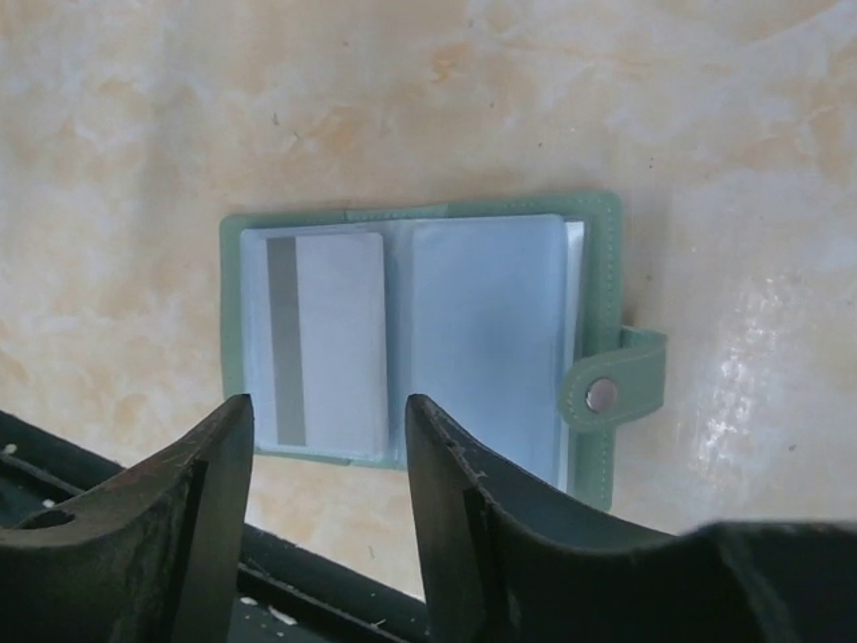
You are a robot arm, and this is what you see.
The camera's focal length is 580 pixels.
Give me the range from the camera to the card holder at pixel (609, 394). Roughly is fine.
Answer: 0.17 meters
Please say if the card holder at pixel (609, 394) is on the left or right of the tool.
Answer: Right
